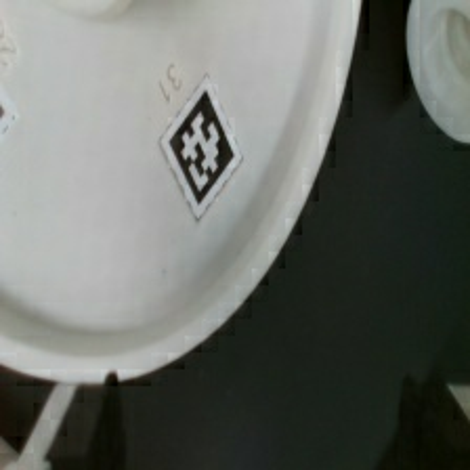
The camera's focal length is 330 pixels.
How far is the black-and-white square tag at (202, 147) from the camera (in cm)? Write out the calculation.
Actual size ≈ 2.7 cm
Edge pixels: (171, 161), (232, 135)
Size in pixels = √((232 - 171)² + (161 - 135)²) = 66 px
Depth = focal length · actual size / size in pixels = 330 · 2.7 / 66 = 13.5 cm
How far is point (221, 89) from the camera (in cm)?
13.9
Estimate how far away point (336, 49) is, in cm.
14.5
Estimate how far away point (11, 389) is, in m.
0.14
